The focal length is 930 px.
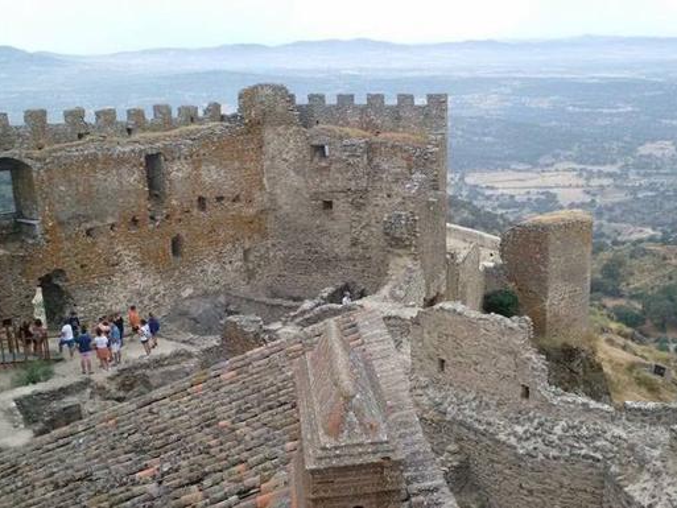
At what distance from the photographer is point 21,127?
19189 millimetres

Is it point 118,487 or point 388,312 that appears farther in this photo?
point 388,312

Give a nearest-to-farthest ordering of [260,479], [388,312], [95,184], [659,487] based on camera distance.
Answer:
[260,479] → [659,487] → [388,312] → [95,184]

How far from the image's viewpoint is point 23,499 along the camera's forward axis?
8.01 m

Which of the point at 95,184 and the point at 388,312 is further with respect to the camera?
the point at 95,184

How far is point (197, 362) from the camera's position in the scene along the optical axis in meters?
17.5

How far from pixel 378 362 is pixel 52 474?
304cm

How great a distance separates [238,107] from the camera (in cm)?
2253

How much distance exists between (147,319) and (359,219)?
5.55 metres

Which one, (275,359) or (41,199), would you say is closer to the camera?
(275,359)

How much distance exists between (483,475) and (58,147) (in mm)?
11201

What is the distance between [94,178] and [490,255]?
1338cm

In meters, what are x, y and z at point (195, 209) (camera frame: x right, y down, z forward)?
(-3.34, -1.05, 21.82)

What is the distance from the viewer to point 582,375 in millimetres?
22491

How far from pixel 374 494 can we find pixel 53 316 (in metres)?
16.3

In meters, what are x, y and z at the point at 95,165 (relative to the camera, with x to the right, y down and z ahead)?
(-5.20, -1.89, 20.00)

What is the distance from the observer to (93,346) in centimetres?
1908

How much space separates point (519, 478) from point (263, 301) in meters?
9.79

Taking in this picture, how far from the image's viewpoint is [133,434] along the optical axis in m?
8.34

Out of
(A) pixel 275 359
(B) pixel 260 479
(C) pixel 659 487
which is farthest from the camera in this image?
(C) pixel 659 487

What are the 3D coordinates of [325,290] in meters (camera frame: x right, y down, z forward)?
(-0.30, 0.85, 21.40)

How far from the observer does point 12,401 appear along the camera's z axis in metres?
16.0

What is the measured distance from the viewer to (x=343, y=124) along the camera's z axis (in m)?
22.9
